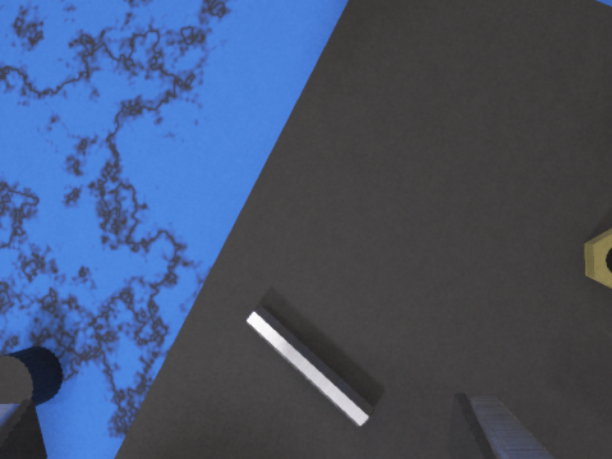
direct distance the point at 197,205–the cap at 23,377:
8.7 centimeters
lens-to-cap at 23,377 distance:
17.8 centimeters
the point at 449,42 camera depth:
16.0 centimeters
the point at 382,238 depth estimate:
16.5 centimeters
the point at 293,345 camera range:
16.4 centimeters
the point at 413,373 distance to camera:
16.2 centimeters
